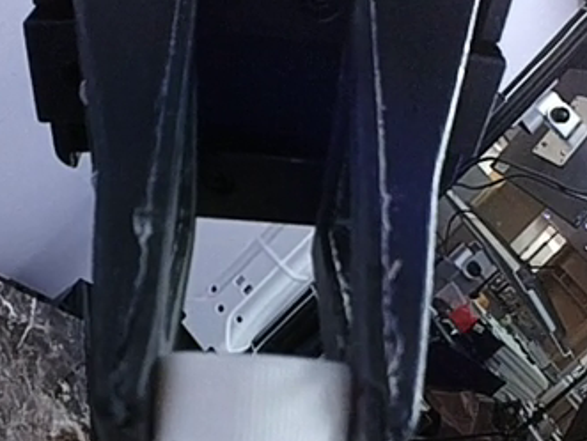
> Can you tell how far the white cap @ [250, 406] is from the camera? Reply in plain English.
Estimated at 6.6cm.
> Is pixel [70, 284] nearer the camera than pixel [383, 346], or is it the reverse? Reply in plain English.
Pixel [383, 346] is in front.
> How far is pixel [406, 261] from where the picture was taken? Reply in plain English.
That's 7.4cm.
